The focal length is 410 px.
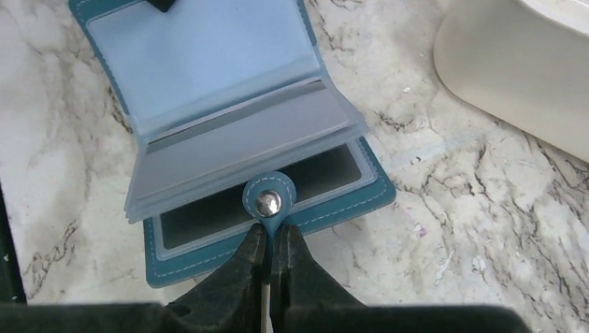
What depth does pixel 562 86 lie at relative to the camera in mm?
171

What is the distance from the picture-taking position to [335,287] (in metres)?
0.086

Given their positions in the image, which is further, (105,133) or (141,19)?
(105,133)

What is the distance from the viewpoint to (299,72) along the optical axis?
199 mm

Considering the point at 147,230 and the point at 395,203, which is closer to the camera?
the point at 147,230

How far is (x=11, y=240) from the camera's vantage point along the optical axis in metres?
0.200

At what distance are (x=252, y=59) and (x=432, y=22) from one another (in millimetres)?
112

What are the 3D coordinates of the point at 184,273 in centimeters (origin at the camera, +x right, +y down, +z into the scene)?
(-4.2, 4.1, 15.2)

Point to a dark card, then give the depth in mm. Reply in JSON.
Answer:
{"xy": [212, 215], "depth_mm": 161}

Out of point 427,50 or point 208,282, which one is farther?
point 427,50

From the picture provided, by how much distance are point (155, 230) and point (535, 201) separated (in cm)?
18.8

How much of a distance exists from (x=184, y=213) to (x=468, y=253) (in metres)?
0.140

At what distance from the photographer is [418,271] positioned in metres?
0.199

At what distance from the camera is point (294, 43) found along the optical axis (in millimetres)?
198

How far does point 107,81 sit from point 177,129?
62mm

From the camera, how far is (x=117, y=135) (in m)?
0.214

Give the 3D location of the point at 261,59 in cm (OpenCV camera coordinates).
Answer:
(-1.6, -5.1, 19.6)

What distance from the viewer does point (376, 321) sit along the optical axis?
3.2cm
